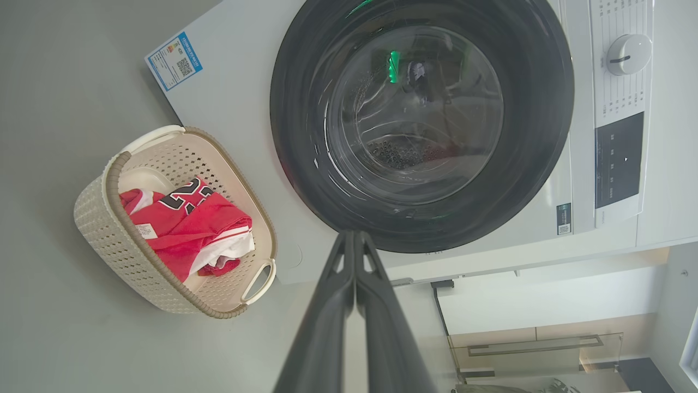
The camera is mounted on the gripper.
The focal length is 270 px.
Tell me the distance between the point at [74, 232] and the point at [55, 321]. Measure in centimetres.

11.8 centimetres

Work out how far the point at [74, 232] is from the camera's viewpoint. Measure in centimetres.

35.7 centimetres

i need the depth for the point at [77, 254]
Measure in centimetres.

35.9 centimetres

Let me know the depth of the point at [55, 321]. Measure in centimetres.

32.4 centimetres

